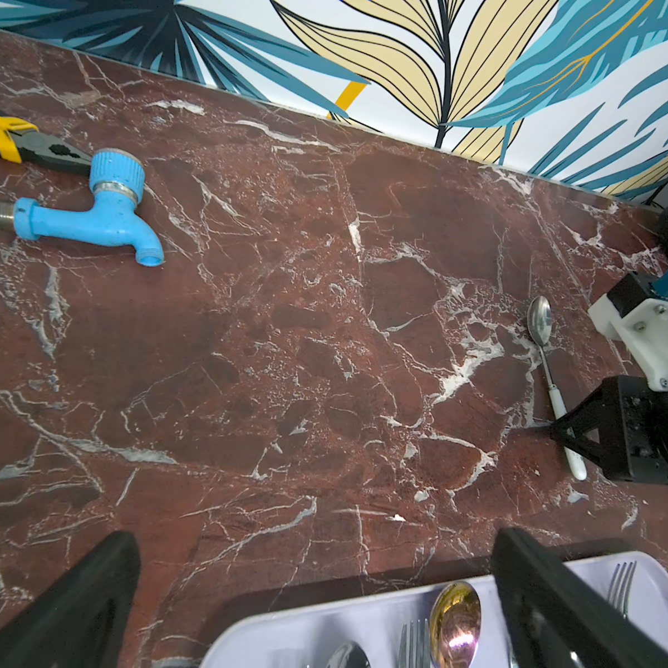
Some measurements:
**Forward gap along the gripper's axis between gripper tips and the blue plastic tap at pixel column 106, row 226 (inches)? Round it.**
9 in forward.

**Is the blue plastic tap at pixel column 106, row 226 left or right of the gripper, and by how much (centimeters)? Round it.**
15 cm left to line up with the blue plastic tap at pixel column 106, row 226.

